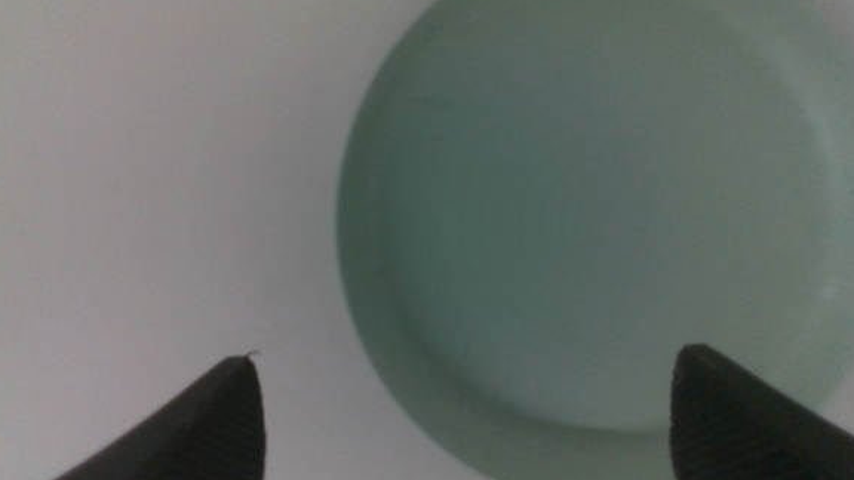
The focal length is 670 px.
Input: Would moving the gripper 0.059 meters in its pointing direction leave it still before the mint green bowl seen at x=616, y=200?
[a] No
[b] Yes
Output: b
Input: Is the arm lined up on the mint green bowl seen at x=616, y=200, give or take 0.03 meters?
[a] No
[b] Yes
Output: a
